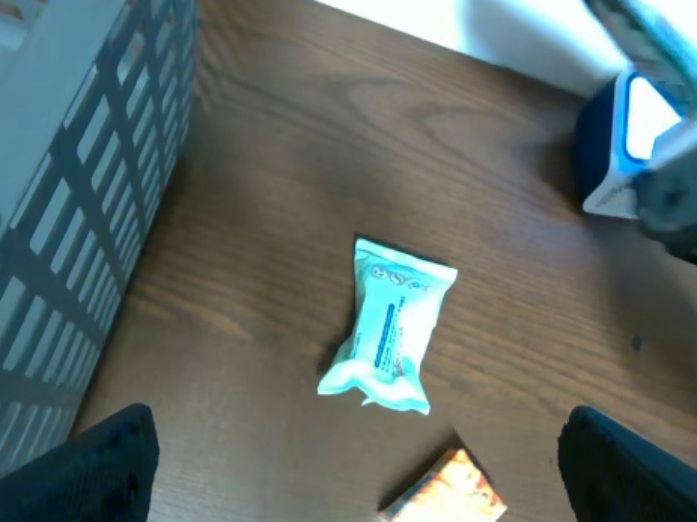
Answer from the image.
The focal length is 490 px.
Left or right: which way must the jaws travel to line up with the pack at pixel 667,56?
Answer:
Right, I think.
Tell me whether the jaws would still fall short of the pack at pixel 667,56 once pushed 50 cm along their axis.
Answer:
No
